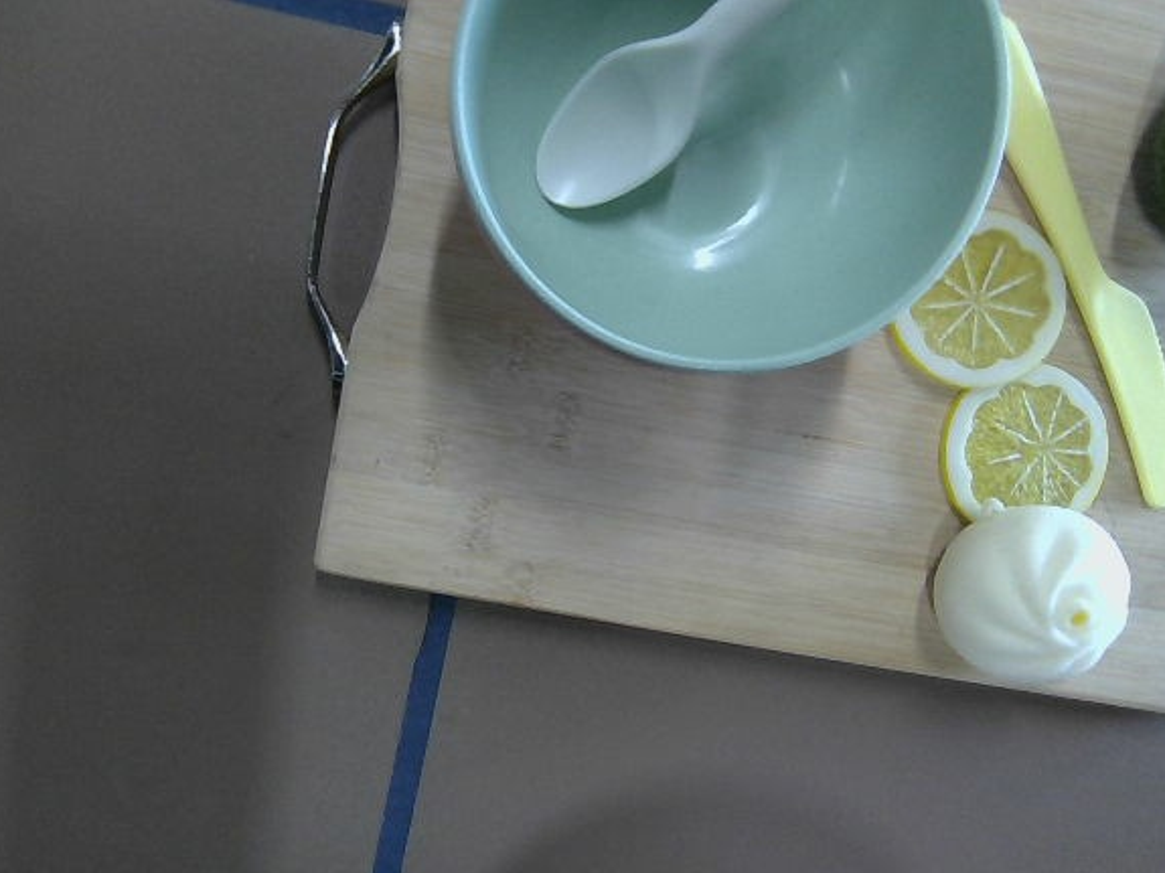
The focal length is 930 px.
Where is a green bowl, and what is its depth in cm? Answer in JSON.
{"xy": [831, 185], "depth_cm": 26.9}
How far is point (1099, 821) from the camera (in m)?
0.34
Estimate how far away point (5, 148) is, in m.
0.29
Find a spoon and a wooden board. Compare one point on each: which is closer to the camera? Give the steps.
Spoon: pixel (618, 128), depth: about 26.5 cm
Wooden board: pixel (525, 464), depth: about 30.4 cm
Compare the depths: 26.5 < 30.4
Answer: spoon
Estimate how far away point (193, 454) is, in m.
0.31
